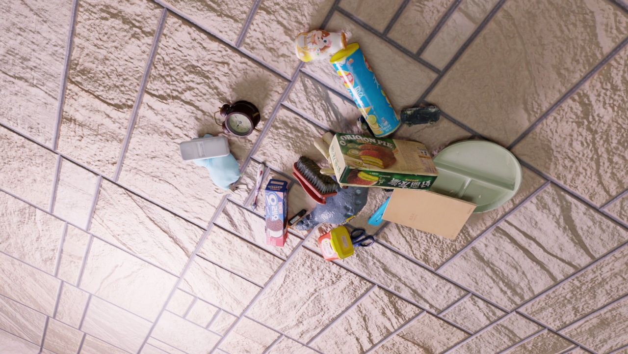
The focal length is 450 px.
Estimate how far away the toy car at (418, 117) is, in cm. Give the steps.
Edges: (400, 117), (440, 113)
Real size across the line of sight ≈ 9.4 cm
Size in the image = √((440 − 400)² + (117 − 113)²) = 40 px
Depth = focal length × real size ÷ size in the image = 450 × 9.4 ÷ 40 = 105.8 cm
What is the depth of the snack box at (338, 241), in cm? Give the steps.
Edges: (320, 250), (350, 239)
Real size across the line of sight ≈ 9.5 cm
Size in the image = √((350 − 320)² + (250 − 239)²) = 32 px
Depth = focal length × real size ÷ size in the image = 450 × 9.5 ÷ 32 = 133.6 cm
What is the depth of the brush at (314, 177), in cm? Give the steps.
Edges: (295, 162), (331, 196)
Real size across the line of sight ≈ 13.1 cm
Size in the image = √((331 − 295)² + (196 − 162)²) = 50 px
Depth = focal length × real size ÷ size in the image = 450 × 13.1 ÷ 50 = 117.9 cm
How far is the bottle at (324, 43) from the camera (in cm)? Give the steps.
Edges: (295, 49), (346, 39)
Real size across the line of sight ≈ 11.3 cm
Size in the image = √((346 − 295)² + (49 − 39)²) = 52 px
Depth = focal length × real size ÷ size in the image = 450 × 11.3 ÷ 52 = 97.8 cm
